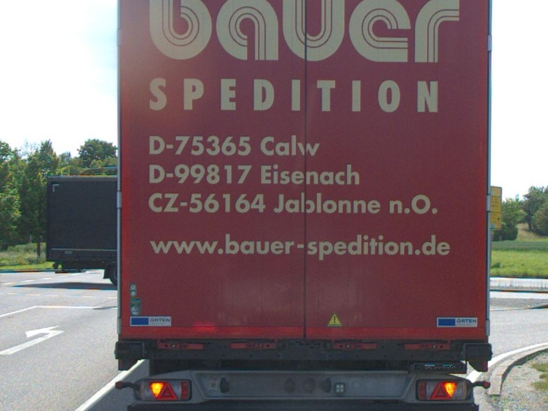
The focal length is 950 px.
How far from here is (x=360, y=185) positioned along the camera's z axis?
21.4ft

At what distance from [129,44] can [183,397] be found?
2.33 metres

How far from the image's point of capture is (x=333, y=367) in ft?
28.1

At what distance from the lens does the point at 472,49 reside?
21.3ft

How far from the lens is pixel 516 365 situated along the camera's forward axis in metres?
12.9

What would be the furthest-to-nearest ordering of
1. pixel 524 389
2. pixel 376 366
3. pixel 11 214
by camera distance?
pixel 11 214 → pixel 524 389 → pixel 376 366

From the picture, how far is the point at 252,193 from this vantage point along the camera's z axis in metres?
6.48

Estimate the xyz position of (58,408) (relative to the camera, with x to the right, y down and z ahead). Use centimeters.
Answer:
(-208, 186, 917)

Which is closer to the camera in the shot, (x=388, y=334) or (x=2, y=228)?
(x=388, y=334)

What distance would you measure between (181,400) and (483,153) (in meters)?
2.64

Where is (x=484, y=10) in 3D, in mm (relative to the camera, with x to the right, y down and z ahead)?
(1430, -1261, 6498)

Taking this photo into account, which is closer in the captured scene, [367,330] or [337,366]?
[367,330]

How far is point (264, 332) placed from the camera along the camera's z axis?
6.43 m

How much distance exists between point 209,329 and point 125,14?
2.08 metres

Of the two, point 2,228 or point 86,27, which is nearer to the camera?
point 86,27

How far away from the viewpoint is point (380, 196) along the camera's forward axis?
657 cm

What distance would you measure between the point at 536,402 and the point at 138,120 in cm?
596

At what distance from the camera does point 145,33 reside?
650cm

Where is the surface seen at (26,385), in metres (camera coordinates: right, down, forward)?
(-2.76, 1.92, 10.66)

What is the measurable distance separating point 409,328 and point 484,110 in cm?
150

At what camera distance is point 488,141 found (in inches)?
255

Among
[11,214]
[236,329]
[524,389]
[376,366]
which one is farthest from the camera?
[11,214]

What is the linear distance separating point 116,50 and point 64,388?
5.11 meters
